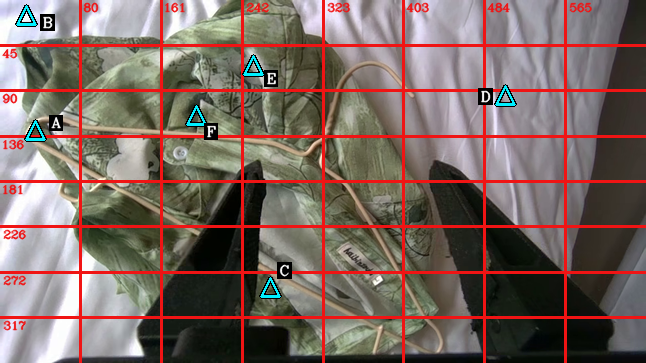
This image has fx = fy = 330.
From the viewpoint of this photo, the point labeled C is 291 mm away.
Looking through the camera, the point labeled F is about 274 mm away.
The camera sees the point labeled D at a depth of 400 mm.
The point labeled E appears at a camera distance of 254 mm.
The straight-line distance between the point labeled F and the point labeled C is 162 mm.
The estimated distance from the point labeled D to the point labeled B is 492 mm.
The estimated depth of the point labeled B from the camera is 276 mm.
